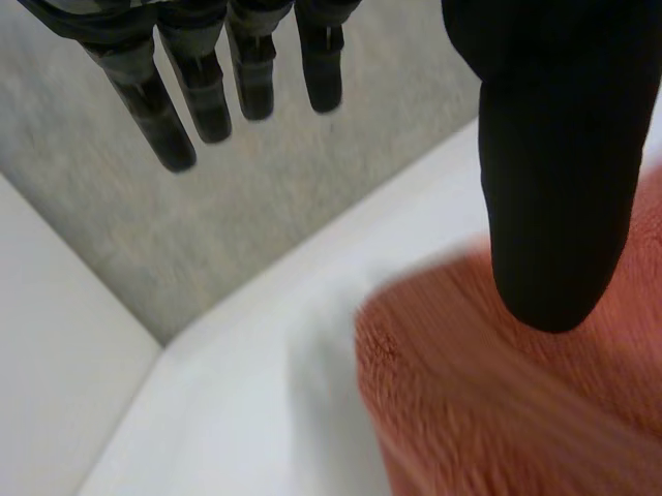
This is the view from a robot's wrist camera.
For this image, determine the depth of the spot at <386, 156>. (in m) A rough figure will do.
About 0.54 m.
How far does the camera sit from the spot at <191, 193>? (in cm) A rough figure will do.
About 52 cm.
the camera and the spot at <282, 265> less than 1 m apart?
Yep.
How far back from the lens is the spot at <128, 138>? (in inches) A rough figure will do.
About 20 in.
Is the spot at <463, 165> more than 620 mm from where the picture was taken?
Nope.
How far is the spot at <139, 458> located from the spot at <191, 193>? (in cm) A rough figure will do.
About 33 cm.
